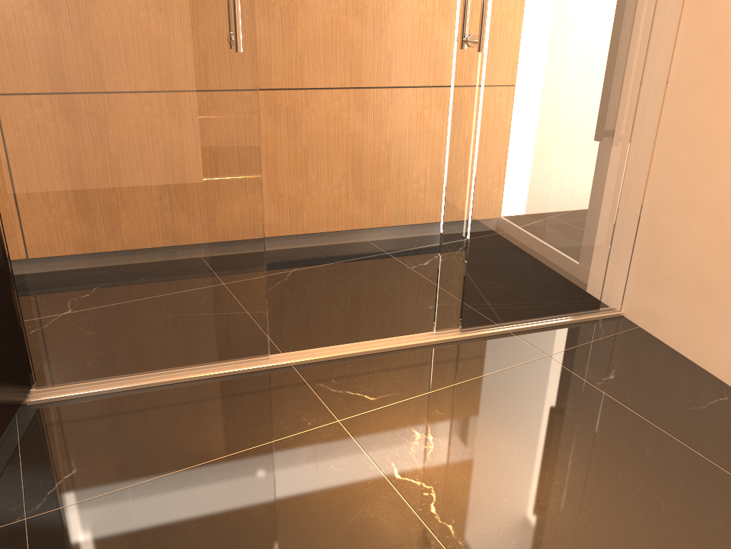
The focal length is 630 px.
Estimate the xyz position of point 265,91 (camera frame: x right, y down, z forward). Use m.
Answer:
(-0.53, -0.97, 3.36)

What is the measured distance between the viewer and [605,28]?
2470 millimetres

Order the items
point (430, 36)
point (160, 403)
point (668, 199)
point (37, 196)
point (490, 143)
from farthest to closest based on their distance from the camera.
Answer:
point (430, 36) → point (668, 199) → point (490, 143) → point (160, 403) → point (37, 196)

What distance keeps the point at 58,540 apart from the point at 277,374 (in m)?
0.99

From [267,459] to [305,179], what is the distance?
1.93 metres

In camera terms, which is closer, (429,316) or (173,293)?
(173,293)

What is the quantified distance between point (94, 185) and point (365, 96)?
1824mm

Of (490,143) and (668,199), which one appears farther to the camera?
(668,199)

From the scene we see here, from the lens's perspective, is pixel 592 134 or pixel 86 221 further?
pixel 592 134

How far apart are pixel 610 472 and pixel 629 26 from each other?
1.70 meters

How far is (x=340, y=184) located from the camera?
370 cm

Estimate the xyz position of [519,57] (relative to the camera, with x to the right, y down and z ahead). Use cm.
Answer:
(58, -82, 240)

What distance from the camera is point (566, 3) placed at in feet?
7.80

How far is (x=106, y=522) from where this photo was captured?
180 cm

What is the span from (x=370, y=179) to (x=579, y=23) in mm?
1590

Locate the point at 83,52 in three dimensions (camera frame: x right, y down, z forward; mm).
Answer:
(-874, -688, 1965)

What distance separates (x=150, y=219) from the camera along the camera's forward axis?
2226mm

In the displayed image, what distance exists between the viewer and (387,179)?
378 centimetres

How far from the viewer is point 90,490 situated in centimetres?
192

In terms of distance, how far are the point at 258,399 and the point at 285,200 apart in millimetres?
1549

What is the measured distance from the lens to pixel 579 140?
2.63 metres

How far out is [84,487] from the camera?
193 cm

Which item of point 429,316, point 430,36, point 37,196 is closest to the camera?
point 37,196
